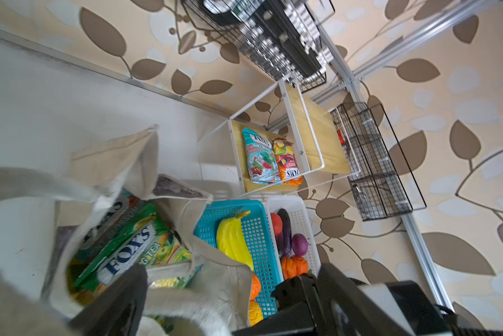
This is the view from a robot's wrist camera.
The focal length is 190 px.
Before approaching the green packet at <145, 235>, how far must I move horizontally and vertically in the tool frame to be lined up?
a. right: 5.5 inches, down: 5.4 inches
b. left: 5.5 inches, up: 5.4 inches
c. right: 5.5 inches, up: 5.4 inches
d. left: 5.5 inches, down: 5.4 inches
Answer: d.
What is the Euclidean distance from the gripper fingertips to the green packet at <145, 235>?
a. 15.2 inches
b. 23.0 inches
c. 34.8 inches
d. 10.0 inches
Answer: d.
